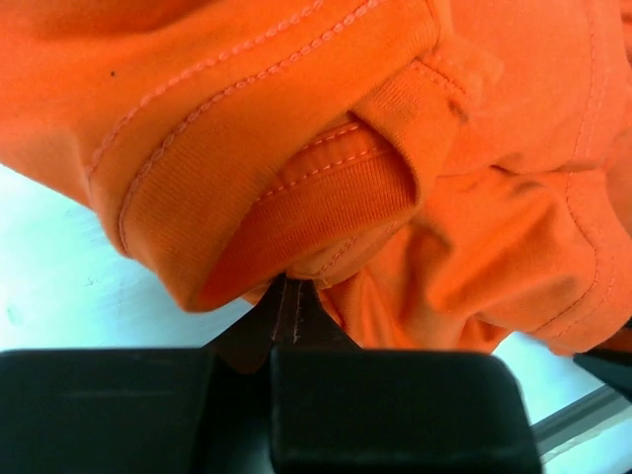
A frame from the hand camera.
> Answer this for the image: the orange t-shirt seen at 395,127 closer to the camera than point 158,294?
Yes
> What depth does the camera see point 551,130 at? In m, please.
0.137 m
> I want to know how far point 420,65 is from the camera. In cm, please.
10.5 cm
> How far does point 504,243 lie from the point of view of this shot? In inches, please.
5.7 in
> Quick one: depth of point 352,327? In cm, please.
14.1 cm
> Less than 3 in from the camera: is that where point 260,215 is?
No
